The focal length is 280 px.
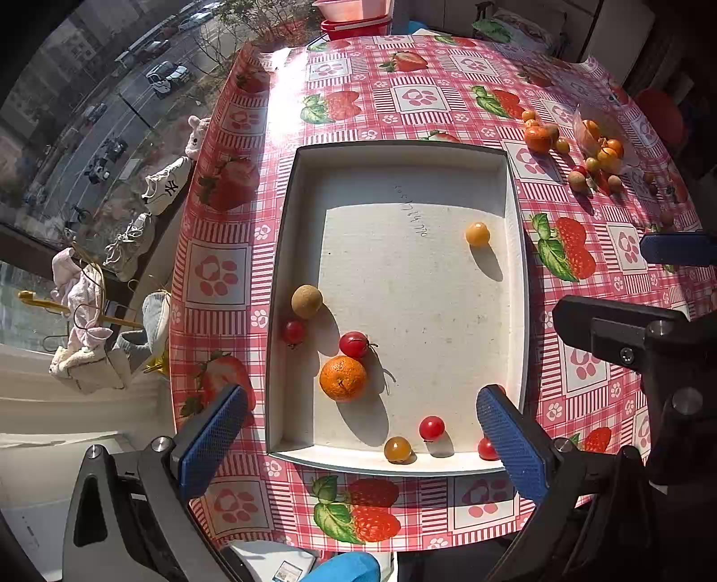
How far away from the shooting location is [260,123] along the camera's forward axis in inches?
12.37

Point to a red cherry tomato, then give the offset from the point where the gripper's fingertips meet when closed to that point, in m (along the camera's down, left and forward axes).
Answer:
(353, 343), offset (-0.005, 0.006, 0.090)

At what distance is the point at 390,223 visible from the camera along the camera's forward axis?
9.67 inches

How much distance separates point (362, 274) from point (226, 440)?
183mm

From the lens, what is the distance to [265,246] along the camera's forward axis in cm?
27.4

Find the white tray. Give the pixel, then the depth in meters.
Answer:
[515, 188], 0.207 meters

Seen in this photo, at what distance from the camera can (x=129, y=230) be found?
689 mm

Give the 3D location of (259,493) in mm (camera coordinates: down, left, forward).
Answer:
(191, 104, 221)

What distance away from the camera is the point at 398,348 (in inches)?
9.09

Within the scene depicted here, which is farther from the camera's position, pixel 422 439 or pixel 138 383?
pixel 138 383

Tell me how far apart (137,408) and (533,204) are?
1034 millimetres

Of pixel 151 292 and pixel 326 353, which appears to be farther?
pixel 151 292

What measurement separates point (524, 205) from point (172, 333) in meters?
0.38

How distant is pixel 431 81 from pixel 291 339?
1.354ft

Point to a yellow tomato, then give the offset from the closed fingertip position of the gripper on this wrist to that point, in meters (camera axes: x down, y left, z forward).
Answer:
(397, 449), offset (0.084, -0.030, 0.075)

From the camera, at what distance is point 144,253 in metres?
0.75

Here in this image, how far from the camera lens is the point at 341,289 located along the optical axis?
0.24 m

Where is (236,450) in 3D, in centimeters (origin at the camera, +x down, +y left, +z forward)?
(14.3, 12.4, 22.8)

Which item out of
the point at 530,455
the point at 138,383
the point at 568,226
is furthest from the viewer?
the point at 138,383

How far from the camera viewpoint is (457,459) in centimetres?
20.7
